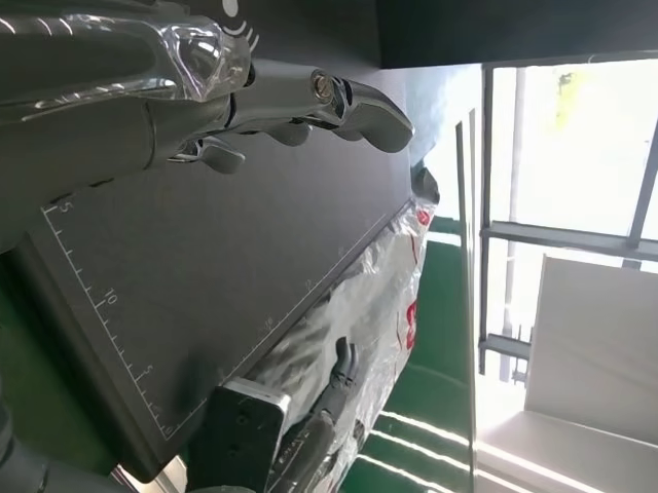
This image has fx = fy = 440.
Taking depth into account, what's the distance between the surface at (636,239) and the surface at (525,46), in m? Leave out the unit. 2.321
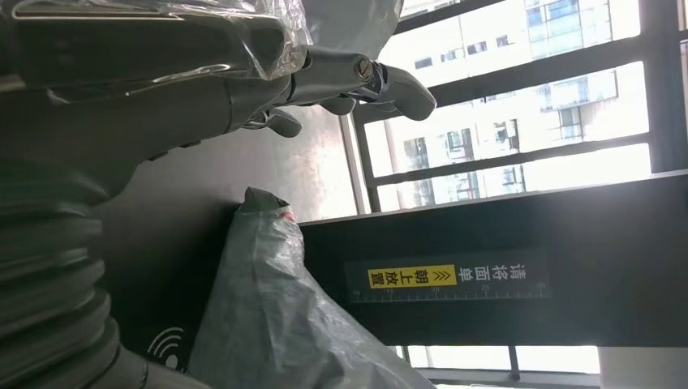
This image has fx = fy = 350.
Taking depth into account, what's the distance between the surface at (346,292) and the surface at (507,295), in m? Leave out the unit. 0.158
